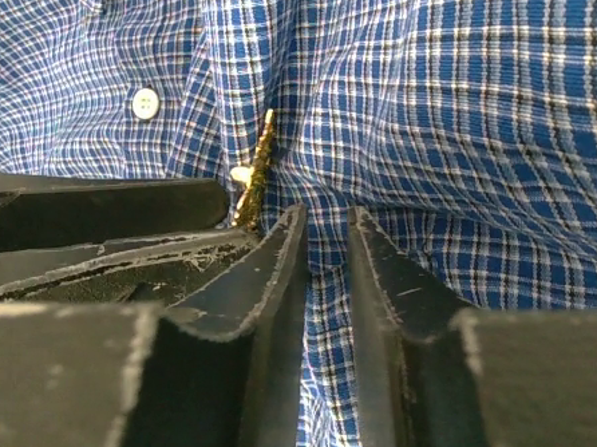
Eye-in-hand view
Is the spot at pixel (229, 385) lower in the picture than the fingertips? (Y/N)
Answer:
Y
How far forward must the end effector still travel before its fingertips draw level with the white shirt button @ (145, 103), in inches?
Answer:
3.0 inches
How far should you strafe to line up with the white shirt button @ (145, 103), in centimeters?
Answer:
7.7 centimeters to the left
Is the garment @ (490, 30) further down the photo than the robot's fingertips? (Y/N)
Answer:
N
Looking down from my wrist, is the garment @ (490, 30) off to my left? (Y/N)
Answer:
N
